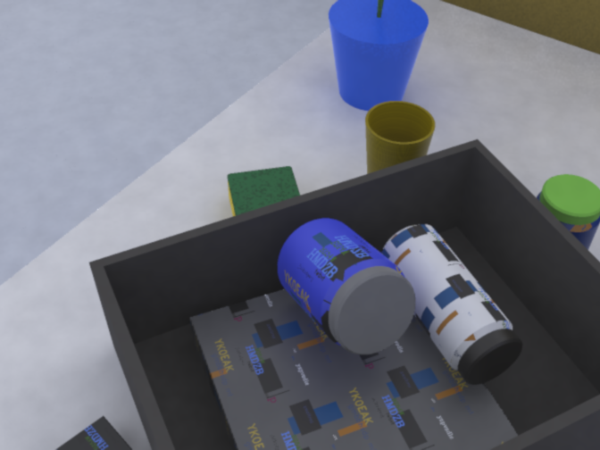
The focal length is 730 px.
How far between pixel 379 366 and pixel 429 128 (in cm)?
27.9

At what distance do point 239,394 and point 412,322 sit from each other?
0.174 meters

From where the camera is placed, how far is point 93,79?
2.501 m

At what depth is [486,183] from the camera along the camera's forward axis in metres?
0.744

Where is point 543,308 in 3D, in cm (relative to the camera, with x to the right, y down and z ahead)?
(24.1, 8.3, 71.8)

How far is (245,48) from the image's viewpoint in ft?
8.696

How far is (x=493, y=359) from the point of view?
60.8cm

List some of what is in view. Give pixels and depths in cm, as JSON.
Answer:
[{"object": "jar", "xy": [454, 305], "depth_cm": 62.3}]

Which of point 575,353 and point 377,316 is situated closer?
point 377,316

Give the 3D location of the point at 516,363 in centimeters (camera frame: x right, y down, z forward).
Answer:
(20.8, 13.4, 69.8)

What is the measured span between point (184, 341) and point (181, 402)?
0.066m

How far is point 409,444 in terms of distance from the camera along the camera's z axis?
0.599 m

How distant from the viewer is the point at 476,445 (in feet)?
1.962

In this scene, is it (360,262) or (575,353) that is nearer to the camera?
(360,262)

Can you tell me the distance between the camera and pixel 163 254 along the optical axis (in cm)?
64.9

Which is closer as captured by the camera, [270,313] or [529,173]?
[270,313]

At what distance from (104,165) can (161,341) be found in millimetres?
1574

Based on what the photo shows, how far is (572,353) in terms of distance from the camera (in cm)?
69.5
